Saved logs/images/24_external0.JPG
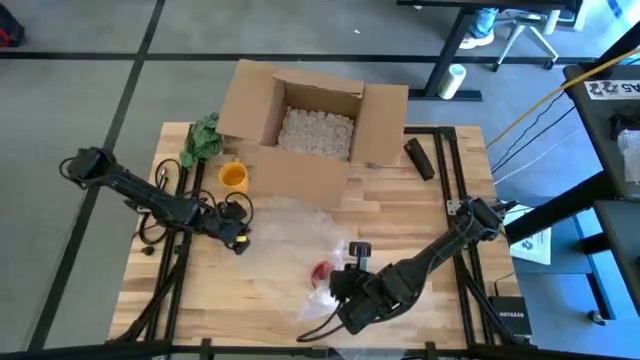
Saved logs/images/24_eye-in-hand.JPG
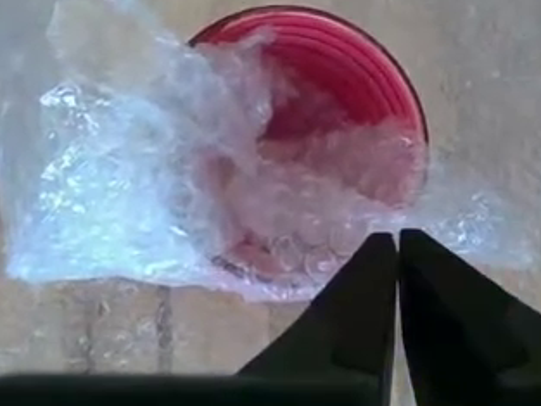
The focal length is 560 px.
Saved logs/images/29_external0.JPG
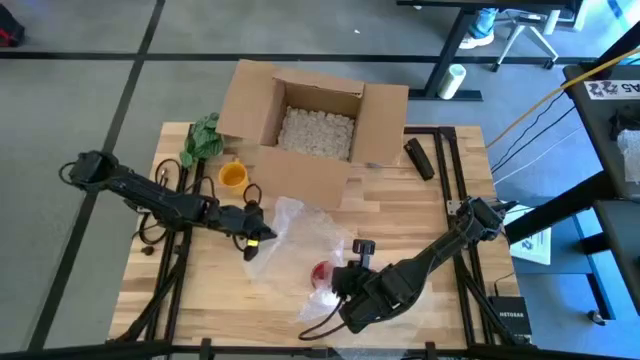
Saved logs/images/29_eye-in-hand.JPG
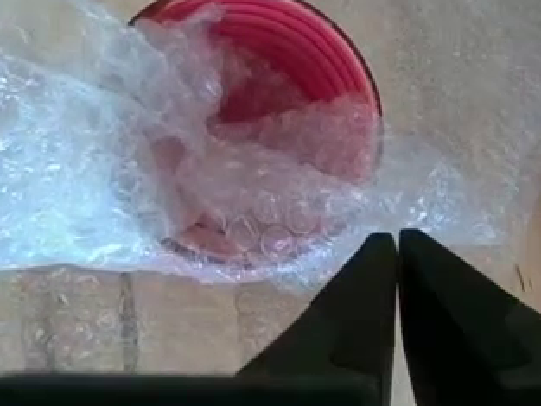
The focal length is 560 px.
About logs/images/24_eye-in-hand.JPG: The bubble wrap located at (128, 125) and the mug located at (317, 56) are 0.071 m apart.
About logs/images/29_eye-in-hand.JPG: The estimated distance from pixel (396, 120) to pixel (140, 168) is 0.173 m.
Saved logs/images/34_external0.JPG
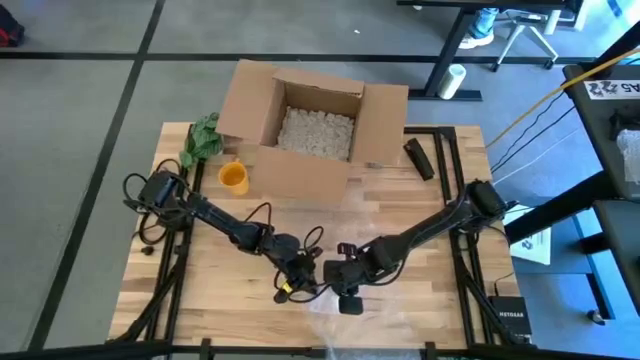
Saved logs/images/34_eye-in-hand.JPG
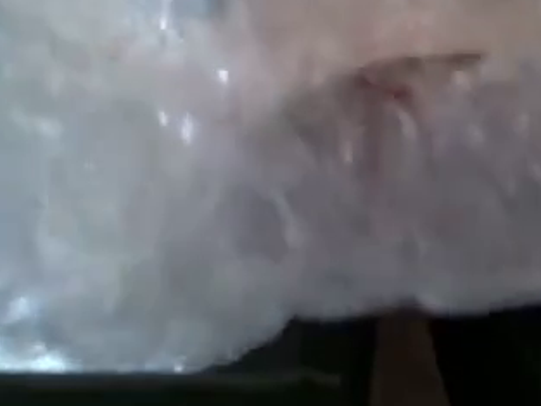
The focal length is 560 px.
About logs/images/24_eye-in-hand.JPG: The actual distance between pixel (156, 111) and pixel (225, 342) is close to 0.143 m.
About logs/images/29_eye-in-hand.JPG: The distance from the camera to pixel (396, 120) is 0.291 m.
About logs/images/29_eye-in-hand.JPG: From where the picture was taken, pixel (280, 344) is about 0.064 m away.
